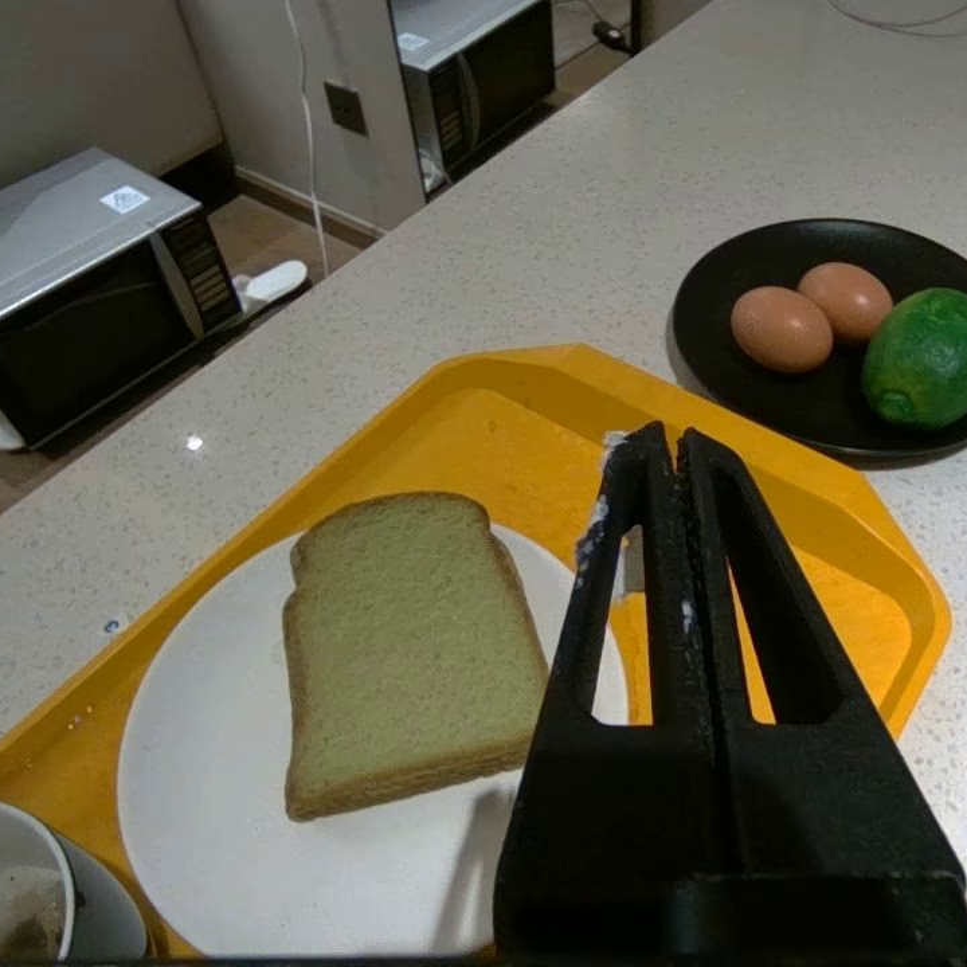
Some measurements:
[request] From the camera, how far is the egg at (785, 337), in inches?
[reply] 19.0 inches
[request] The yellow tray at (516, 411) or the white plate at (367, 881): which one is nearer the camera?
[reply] The white plate
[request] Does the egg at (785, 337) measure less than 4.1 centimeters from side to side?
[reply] No
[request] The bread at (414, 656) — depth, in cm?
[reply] 37.1 centimeters
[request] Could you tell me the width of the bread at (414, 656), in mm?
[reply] 104 millimeters
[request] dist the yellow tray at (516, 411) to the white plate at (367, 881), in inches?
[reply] 10.1 inches
